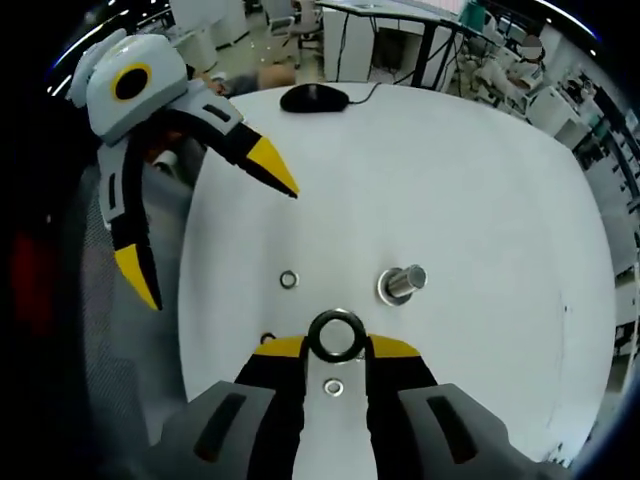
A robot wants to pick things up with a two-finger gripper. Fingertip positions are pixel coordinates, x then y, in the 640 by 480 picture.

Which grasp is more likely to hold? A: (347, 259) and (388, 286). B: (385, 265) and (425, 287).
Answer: B

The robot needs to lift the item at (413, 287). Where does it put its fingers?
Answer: [[391, 262], [410, 306]]

